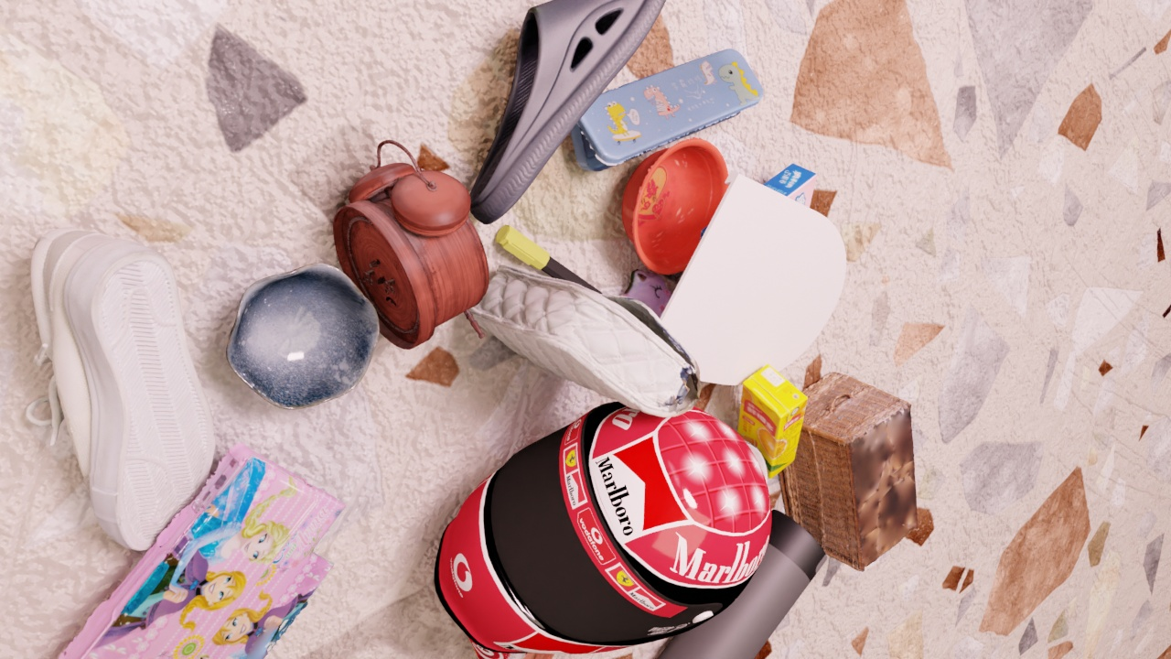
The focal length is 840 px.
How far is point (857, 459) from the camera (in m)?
0.93
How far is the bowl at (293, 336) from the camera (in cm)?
64.1
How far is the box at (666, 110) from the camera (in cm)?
77.1
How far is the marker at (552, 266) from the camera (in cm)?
76.8
